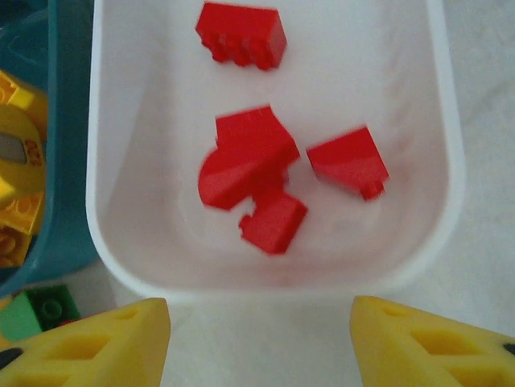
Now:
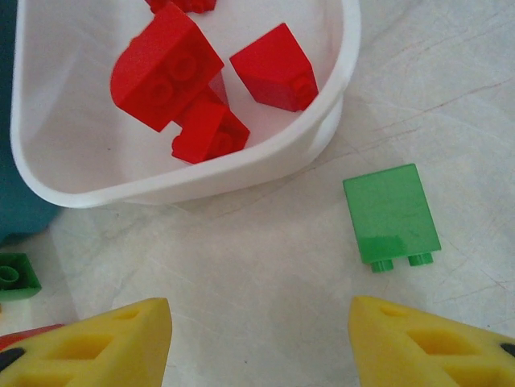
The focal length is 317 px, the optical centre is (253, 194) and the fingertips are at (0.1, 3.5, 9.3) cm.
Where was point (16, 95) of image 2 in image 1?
[91, 173]
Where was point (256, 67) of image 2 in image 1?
[332, 166]
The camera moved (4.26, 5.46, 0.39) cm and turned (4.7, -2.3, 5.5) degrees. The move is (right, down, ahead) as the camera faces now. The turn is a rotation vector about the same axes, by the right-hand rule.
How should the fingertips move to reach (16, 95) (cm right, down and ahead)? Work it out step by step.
Same point in image 1: (91, 173)
Lens distortion: small
Without the rotation = (91, 173) rotated by (-4.7, 2.3, -5.5) degrees = (107, 214)
Disparity in y = 214 − 95 = 119 px
Pixels from centre = 214 − 194 = 20 px
Depth = (focal length × move down − pixels from centre × move ahead) ÷ disparity = (317 × 5.46 − 20 × 0.39) ÷ 119 = (1730.82 − 7.8) ÷ 119 = 1723.02 ÷ 119 = 14.5 cm
Right of the camera ≈ -11.0 cm
Down from the camera ≈ -4.6 cm
From the fingertips = (right, down, depth) − fingertips = (-11.0, -4.6, 14.5) − (0.1, 3.5, 9.3) = (-11.1, -8.1, 5.2) cm
Is that point where the fingertips would close? no
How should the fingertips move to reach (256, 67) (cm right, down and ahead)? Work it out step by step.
Same point in image 1: (332, 166)
Lens distortion: small
Without the rotation = (332, 166) rotated by (-4.7, 2.3, -5.5) degrees = (343, 184)
Disparity in y = 184 − 67 = 117 px
Pixels from centre = 184 − 194 = -10 px
Depth = (focal length × move down − pixels from centre × move ahead) ÷ disparity = (317 × 5.46 − (-10) × 0.39) ÷ 117 = (1730.82 − (-3.9)) ÷ 117 = 1734.72 ÷ 117 = 14.8 cm
Right of the camera = (x − centre x) × depth ÷ focal length = (256 − 253) × 14.8 ÷ 317 = 0.1 cm
Down from the camera = (y − centre y) × depth ÷ focal length = (67 − 194) × 14.8 ÷ 317 = -5.9 cm
From the fingertips = (right, down, depth) − fingertips = (0.1, -5.9, 14.8) − (0.1, 3.5, 9.3) = (0.0, -9.4, 5.5) cm
Is that point where the fingertips would close? no
